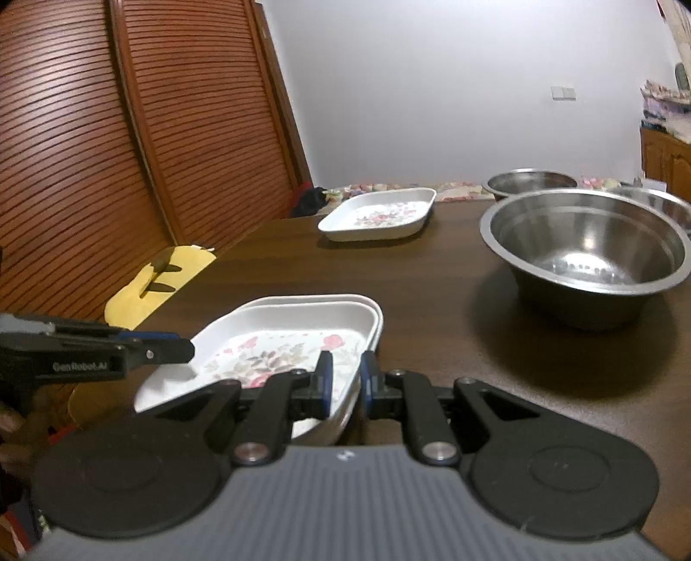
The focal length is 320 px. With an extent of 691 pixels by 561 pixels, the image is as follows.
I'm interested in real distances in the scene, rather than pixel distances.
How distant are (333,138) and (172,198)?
159.8cm

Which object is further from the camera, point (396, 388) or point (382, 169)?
point (382, 169)

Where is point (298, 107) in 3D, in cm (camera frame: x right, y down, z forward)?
(-38.1, -131.8, 211.0)

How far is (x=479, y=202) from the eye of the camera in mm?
407

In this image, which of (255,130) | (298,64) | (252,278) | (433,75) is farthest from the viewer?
(298,64)

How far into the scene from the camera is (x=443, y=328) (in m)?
0.211

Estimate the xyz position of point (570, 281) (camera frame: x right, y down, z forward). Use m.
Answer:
(0.111, -0.001, 0.133)

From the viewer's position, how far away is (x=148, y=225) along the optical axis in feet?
2.573

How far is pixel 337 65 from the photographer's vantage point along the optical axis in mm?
1827

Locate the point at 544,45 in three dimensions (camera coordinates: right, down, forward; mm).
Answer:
(1189, -1446, 1244)

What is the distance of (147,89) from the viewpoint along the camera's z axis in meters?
0.677

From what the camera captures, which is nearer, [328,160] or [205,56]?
[205,56]

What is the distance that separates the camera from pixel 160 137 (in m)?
0.759

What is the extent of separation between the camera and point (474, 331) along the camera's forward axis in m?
0.200

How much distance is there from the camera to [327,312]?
7.63 inches

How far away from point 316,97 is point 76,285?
2.019 m

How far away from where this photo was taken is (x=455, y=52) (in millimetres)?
1514

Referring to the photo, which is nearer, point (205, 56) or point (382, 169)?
point (205, 56)

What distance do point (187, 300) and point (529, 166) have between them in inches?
81.75

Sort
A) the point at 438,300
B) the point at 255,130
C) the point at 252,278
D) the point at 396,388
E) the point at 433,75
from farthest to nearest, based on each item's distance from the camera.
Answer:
the point at 433,75 > the point at 255,130 > the point at 252,278 > the point at 438,300 > the point at 396,388

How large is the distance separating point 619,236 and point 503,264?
0.378 ft

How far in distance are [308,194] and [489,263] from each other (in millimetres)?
1172

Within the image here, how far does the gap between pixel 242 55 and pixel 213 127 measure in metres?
0.408
